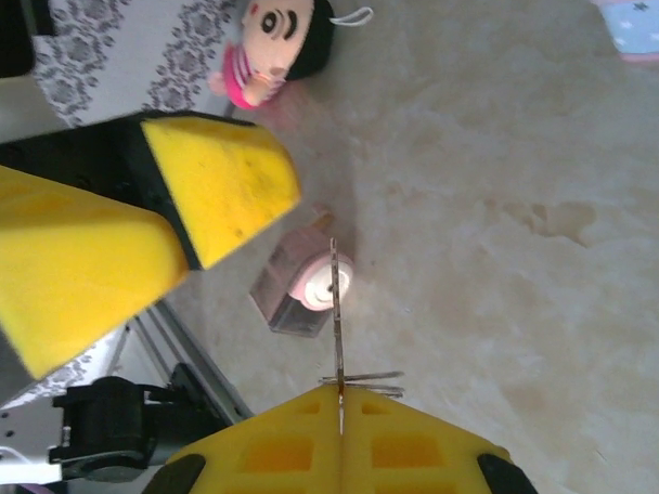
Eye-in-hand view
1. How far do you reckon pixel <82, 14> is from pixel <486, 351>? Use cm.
63.1 centimetres
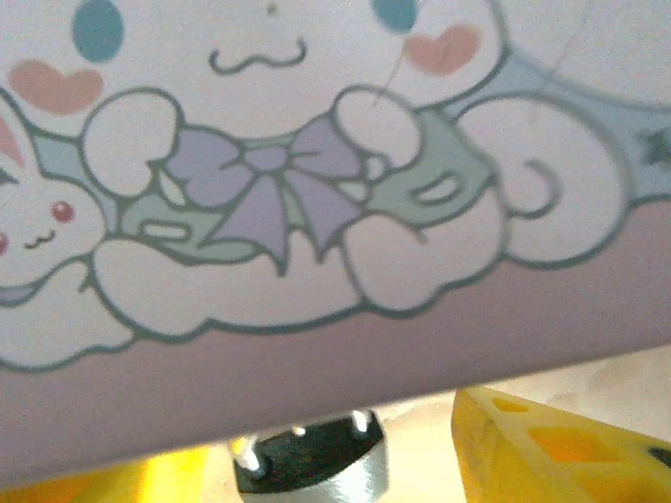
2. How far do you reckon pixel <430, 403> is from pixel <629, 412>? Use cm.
5.9 centimetres
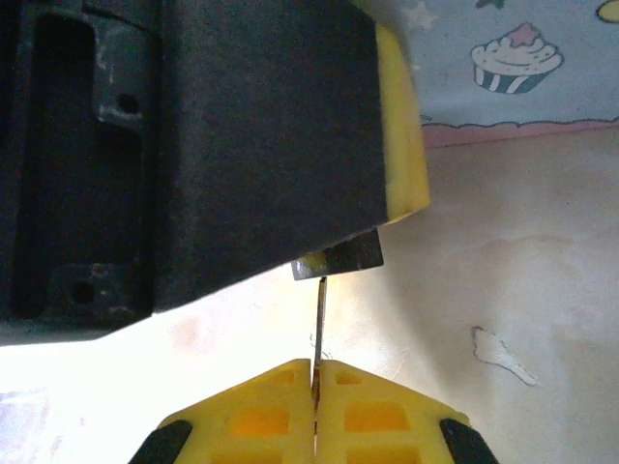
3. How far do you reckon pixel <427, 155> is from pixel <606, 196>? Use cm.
4.8 centimetres
